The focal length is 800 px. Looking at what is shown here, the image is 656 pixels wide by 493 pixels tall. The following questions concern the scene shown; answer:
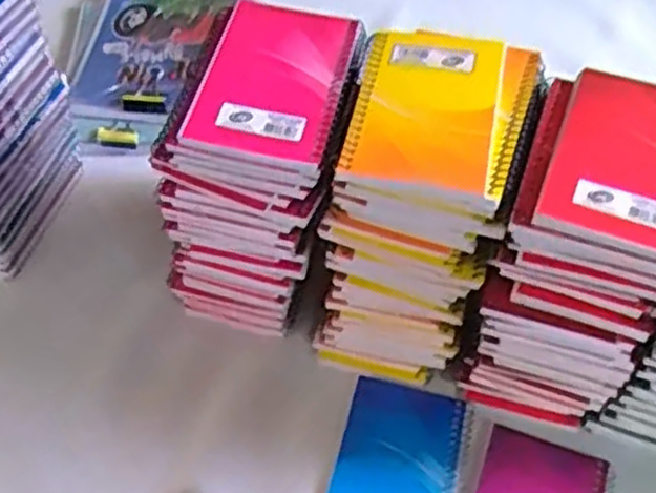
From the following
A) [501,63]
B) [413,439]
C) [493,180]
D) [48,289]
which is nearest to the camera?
[493,180]

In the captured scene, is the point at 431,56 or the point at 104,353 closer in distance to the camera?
the point at 431,56

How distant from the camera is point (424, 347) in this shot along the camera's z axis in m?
0.583

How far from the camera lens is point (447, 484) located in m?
0.548

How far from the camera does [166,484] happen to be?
0.538 meters

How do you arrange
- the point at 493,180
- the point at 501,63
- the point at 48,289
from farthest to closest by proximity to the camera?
the point at 48,289 > the point at 501,63 > the point at 493,180

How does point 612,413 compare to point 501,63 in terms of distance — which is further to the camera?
point 612,413

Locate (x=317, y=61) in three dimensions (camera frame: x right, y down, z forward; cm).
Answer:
(-0.7, -11.5, 50.0)

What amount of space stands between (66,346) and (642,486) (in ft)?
1.402

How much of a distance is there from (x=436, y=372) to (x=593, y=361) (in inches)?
4.85

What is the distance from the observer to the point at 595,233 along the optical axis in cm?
43.3

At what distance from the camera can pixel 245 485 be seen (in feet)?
1.773

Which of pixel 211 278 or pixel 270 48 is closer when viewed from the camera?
pixel 270 48

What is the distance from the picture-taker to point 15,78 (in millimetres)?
566

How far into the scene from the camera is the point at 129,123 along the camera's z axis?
74.9cm

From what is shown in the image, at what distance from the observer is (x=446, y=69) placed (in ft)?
1.634

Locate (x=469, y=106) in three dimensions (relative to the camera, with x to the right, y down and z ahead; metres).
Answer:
(0.083, -0.082, 0.477)

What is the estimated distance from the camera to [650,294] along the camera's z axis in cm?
46.1

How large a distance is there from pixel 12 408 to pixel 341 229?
281 millimetres

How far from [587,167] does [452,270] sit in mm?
101

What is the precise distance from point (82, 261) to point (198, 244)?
0.455ft

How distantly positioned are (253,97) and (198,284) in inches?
7.32

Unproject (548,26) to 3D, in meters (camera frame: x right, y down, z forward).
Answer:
(0.243, -0.243, 0.909)
